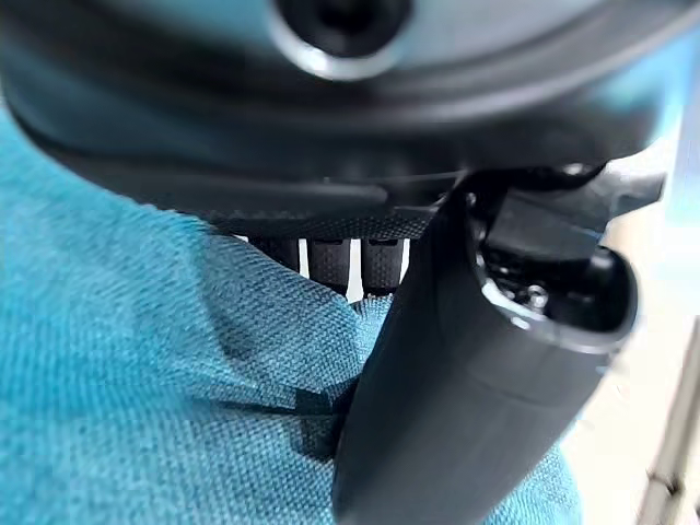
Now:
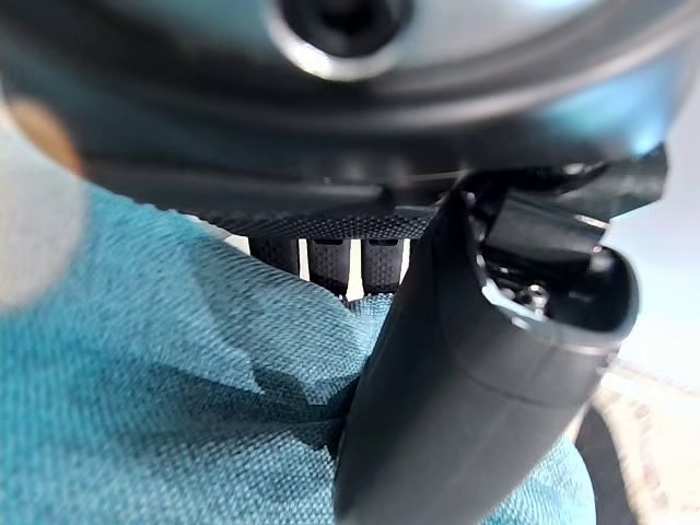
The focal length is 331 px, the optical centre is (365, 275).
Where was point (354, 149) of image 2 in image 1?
on the gripper
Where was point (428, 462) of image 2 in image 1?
moved
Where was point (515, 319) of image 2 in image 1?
on the gripper
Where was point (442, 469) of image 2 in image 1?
moved
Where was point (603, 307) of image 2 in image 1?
on the gripper
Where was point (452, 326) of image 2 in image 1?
on the gripper
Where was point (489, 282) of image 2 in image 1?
on the gripper
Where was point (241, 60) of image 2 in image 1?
on the gripper
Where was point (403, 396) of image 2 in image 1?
on the gripper
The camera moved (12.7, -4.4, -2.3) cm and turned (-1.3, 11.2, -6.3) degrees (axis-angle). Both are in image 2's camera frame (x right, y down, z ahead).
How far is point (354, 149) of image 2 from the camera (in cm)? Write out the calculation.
Same point in image 1: it moves with the camera, so can't triangulate
Estimated depth: about 5.4 cm
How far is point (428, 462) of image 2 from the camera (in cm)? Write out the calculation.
Same point in image 1: it moved, so can't triangulate
Estimated depth: about 8.1 cm
